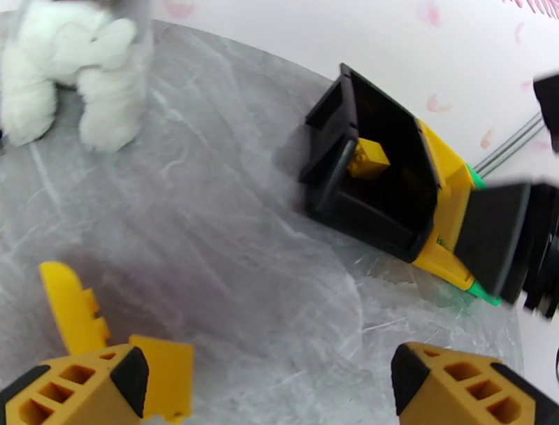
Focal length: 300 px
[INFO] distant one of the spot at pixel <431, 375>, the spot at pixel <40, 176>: The spot at pixel <40, 176>
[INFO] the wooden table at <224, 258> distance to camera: Wooden table not found
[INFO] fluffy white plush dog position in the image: <77, 77>
